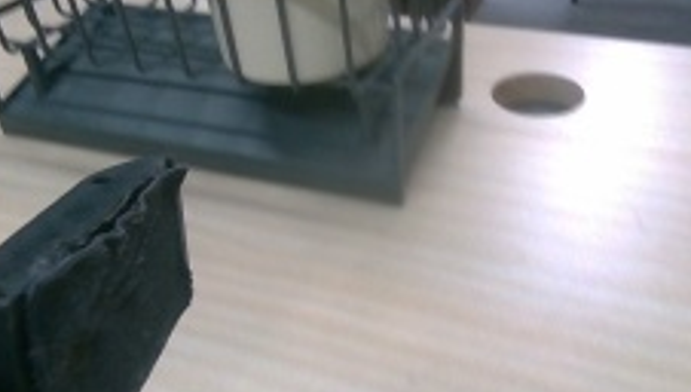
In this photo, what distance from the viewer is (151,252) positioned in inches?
3.41

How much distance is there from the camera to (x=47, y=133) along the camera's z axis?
0.355 metres

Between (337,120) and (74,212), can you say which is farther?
(337,120)

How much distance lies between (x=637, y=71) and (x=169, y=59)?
26.4 cm

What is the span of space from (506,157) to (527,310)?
98 millimetres

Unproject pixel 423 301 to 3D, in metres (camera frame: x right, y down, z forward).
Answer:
(0.028, 0.037, 0.240)

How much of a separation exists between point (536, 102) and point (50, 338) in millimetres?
319

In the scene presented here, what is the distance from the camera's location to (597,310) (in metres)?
0.228

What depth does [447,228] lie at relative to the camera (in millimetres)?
272

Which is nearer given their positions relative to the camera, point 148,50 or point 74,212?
point 74,212

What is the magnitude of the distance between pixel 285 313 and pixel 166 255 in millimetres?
156

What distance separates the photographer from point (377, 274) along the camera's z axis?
0.254 m

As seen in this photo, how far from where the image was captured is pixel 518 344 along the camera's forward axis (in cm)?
22.1

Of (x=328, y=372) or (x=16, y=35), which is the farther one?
(x=16, y=35)

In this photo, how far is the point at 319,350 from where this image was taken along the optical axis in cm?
22.8

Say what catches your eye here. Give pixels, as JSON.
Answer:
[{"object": "rack", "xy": [203, 47]}]

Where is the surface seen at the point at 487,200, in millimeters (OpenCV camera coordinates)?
(62, 2, 285)

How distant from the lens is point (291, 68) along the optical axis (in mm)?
274
